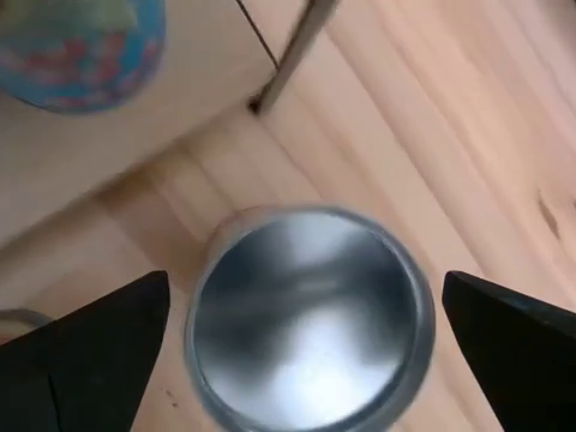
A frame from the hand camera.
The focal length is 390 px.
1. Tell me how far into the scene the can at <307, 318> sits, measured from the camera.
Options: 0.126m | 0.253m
0.126m
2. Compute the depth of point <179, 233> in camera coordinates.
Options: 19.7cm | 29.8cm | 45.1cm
19.7cm
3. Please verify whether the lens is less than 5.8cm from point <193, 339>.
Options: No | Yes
No
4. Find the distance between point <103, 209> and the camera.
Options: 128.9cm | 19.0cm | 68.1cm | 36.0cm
19.0cm
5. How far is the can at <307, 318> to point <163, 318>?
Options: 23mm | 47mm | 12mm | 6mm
47mm
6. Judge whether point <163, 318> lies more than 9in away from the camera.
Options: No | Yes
No
